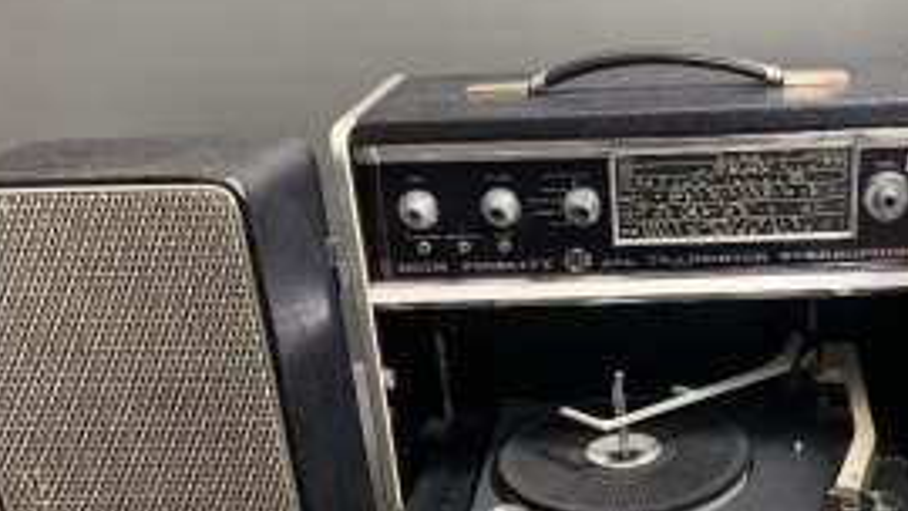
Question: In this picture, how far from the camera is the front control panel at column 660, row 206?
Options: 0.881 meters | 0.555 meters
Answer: 0.881 meters

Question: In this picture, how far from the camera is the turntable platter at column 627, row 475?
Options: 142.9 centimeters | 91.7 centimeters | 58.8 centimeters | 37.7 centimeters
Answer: 91.7 centimeters

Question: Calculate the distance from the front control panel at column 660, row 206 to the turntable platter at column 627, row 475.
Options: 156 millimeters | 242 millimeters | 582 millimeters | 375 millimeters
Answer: 156 millimeters

